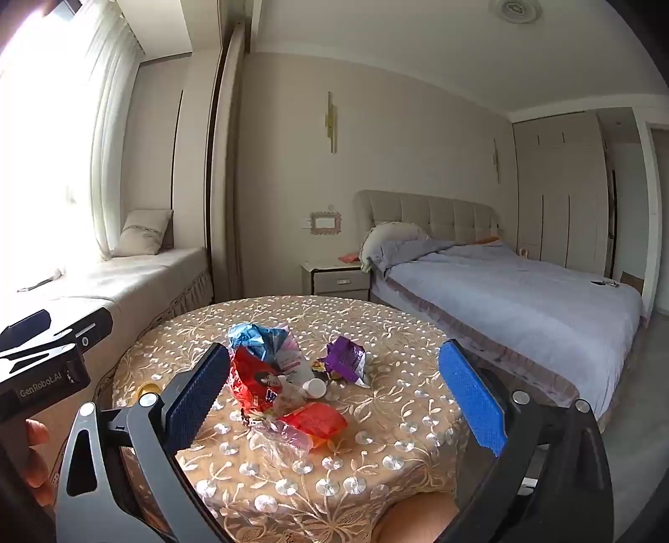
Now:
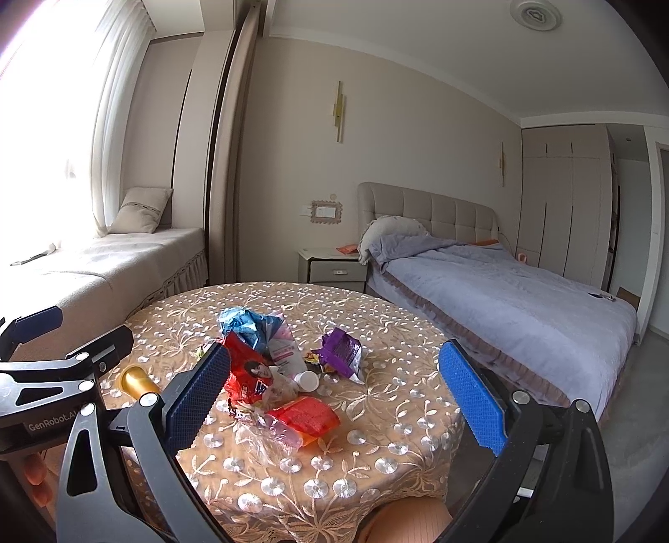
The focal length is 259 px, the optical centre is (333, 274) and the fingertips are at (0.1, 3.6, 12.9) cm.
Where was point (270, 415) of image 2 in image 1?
[281, 421]
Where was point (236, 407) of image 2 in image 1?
[249, 416]
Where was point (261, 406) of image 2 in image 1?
[273, 413]
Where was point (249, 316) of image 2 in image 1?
[256, 330]
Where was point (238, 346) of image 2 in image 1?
[248, 359]
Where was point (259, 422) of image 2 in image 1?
[271, 428]
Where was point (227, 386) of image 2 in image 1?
[239, 396]
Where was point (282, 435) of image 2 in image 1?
[293, 438]
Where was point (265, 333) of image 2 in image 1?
[272, 345]
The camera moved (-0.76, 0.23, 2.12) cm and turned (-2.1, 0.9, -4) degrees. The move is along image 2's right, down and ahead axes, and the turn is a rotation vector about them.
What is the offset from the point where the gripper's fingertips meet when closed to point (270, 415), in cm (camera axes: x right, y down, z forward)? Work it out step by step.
Match in image 1: (281, 421)
Lens distortion: too large to triangulate
Estimated depth ≈ 25.5 cm
Right of the camera ≈ -7.2 cm
Down from the camera ≈ 16.0 cm
Offset = (right, down, depth) − fingertips = (-7.2, 16.0, 25.5) − (0.1, 3.6, 12.9) = (-7.3, 12.4, 12.6) cm
Is that point where the fingertips would close? no
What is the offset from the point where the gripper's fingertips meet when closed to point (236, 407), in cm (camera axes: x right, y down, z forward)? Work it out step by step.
Match in image 1: (249, 416)
Lens distortion: too large to triangulate
Estimated depth ≈ 27.2 cm
Right of the camera ≈ -12.0 cm
Down from the camera ≈ 16.5 cm
Offset = (right, down, depth) − fingertips = (-12.0, 16.5, 27.2) − (0.1, 3.6, 12.9) = (-12.1, 12.9, 14.3) cm
Is that point where the fingertips would close? no
